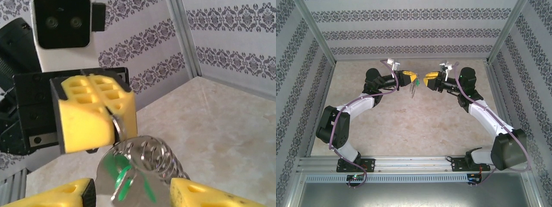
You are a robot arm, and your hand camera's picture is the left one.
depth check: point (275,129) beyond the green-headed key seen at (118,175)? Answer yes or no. Yes
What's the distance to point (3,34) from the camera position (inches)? Somewhere near 8.7 inches.
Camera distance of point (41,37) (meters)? It's roughly 0.168 meters from the lens.
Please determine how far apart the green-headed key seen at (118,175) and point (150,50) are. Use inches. Straight line: 28.9 inches.
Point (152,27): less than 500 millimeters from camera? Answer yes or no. No
